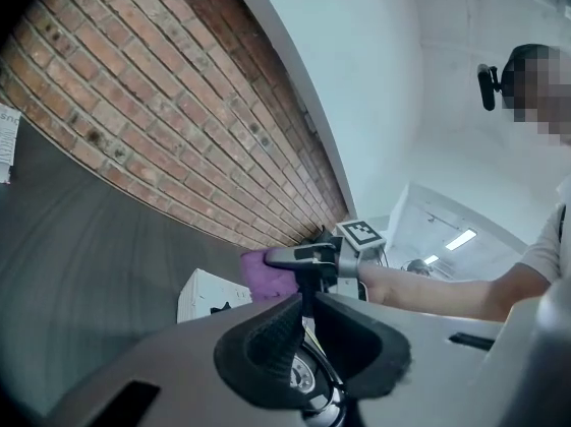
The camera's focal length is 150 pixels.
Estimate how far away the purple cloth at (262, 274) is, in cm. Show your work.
Physical span ≈ 5.8 cm
Endpoints: (245, 279), (284, 269)
Span in pixels = sqrt((284 - 245)^2 + (279 - 269)^2) = 40 px
Depth = focal length * physical span / span in pixels = 150 * 5.8 / 40 = 21.8 cm
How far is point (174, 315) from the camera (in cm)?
18.9
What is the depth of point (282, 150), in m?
0.661
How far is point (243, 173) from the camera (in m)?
0.585
